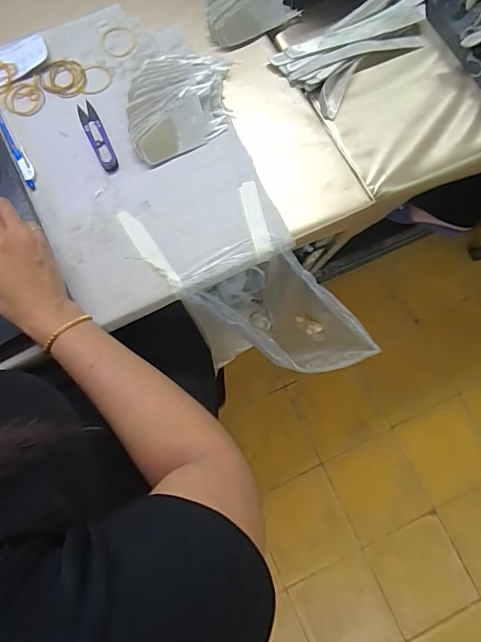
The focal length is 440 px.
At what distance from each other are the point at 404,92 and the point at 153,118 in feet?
1.027

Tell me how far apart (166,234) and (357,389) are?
85.2 cm

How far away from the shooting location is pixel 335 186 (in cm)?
48.6

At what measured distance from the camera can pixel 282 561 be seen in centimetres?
112.7

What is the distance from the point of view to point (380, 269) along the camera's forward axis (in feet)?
4.013

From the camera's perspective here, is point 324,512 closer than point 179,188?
No

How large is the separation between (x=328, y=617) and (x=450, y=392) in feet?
1.932

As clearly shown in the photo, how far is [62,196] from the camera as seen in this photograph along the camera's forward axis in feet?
1.560

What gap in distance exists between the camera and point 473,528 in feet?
3.839

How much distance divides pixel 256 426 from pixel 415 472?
1.306 feet

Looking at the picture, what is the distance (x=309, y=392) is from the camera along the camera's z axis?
3.909ft

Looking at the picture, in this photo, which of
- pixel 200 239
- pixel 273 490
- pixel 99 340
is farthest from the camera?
pixel 273 490

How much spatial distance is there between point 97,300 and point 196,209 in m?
0.146

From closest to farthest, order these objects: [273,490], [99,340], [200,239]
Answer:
1. [99,340]
2. [200,239]
3. [273,490]

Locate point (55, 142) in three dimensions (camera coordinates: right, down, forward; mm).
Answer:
(-221, -214, 485)

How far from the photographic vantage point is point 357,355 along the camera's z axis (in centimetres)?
55.8

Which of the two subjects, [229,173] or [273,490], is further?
[273,490]

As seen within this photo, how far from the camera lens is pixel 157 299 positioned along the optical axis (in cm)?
46.9

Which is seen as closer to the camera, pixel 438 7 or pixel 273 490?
pixel 438 7

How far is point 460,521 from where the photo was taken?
1172 mm

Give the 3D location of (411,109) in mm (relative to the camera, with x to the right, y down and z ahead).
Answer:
(207, -262, 517)

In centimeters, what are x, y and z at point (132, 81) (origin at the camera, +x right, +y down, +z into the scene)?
(-13.2, -29.2, 48.8)

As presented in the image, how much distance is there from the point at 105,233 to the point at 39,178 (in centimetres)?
10.4
